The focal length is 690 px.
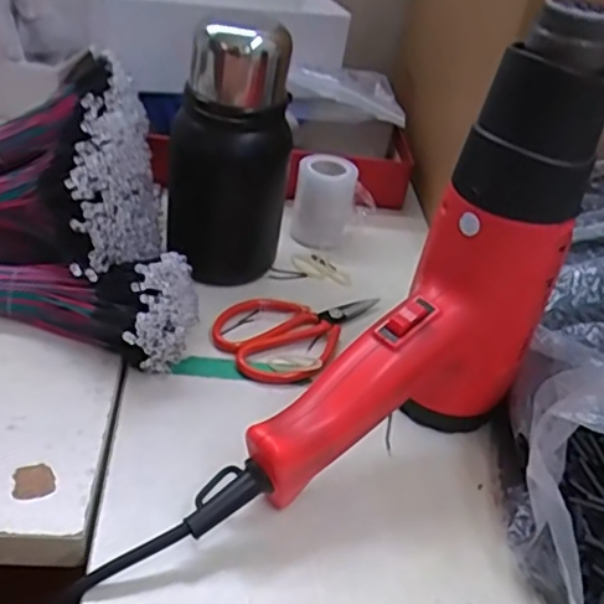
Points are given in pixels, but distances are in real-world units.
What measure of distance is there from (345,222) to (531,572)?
0.314 meters

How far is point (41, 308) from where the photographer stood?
17.12 inches

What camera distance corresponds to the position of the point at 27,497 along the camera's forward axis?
0.345 metres

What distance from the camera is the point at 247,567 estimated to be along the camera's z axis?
1.106 ft

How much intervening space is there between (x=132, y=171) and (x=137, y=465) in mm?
188

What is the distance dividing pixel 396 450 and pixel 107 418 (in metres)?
0.170

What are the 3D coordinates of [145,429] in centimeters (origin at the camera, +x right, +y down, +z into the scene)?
(-9.1, 7.4, 39.5)

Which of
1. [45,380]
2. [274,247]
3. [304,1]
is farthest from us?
[304,1]

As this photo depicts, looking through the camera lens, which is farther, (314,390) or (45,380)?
(45,380)

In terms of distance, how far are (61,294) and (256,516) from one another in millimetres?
186

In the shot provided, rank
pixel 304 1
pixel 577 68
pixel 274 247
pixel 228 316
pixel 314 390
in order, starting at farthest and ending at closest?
pixel 304 1 → pixel 274 247 → pixel 228 316 → pixel 314 390 → pixel 577 68

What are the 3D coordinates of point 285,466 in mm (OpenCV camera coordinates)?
(-8, 80, 332)

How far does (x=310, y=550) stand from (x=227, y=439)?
81 mm

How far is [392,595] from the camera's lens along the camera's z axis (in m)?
0.337

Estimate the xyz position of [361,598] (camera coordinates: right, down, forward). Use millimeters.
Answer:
(29, 143, 333)

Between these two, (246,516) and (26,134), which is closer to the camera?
(246,516)

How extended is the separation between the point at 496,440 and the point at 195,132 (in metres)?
0.280

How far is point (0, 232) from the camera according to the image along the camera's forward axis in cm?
46.6

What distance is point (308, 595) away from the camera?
0.328 meters

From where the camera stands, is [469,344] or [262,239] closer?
[469,344]

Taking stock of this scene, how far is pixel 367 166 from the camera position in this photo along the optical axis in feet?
1.967

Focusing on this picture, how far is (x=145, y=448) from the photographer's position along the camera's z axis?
1.259ft

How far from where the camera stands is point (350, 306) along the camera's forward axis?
50.6cm
